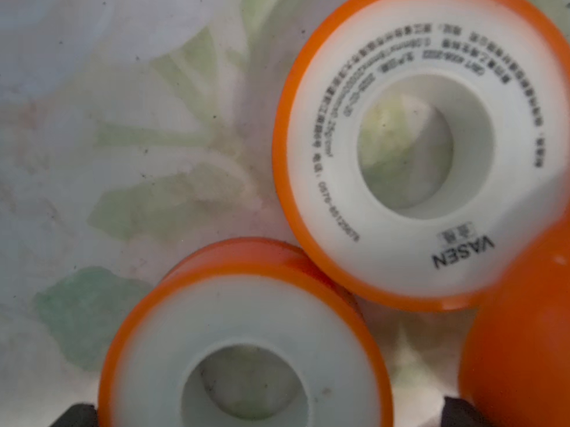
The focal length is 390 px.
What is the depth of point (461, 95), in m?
0.093
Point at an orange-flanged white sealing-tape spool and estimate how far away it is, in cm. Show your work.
Pixel: (247, 306)
Edge pixels: (102, 373), (386, 373)
Size in pixels = 386 - 102 = 284 px
Physical size ≈ 6.6 cm
Depth = focal length · physical size / size in pixels = 390 · 6.6 / 284 = 9.1 cm
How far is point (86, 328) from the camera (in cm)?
11.5
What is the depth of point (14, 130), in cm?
11.3
